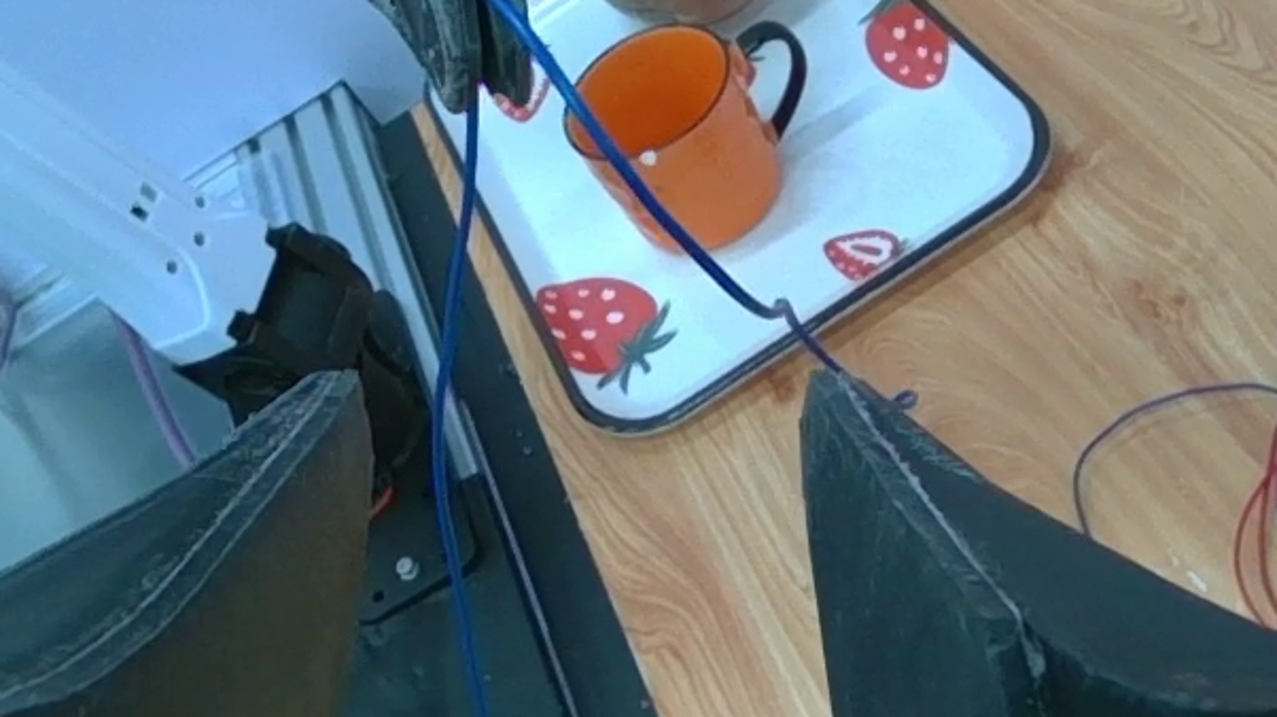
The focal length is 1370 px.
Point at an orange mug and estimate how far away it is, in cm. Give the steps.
Location: (665, 88)
Edges: (655, 28), (780, 186)
Apparent size = sqrt((780 - 655)^2 + (186 - 28)^2) = 201 px
True size: about 10.3 cm
Depth = focal length * true size / apparent size = 1370 * 10.3 / 201 = 70.2 cm
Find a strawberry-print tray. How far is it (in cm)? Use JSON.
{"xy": [919, 136], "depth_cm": 69.1}
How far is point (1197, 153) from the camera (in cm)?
62.1
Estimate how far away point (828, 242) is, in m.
0.68
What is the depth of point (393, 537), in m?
0.69
